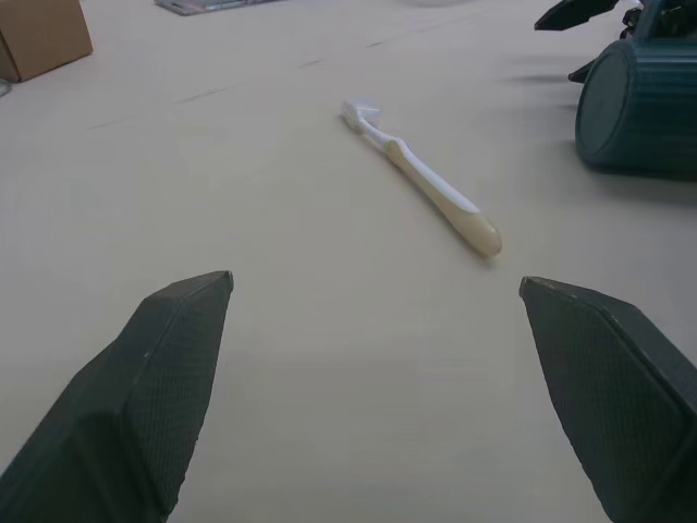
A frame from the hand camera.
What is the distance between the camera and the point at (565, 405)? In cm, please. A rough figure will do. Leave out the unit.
8
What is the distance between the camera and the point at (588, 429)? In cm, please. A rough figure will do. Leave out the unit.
7
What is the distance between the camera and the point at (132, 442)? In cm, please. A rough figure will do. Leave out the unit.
6
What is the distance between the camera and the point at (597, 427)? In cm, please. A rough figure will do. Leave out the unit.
7
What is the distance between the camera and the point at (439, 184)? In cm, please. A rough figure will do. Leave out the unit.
23
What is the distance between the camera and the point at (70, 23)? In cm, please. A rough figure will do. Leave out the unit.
37
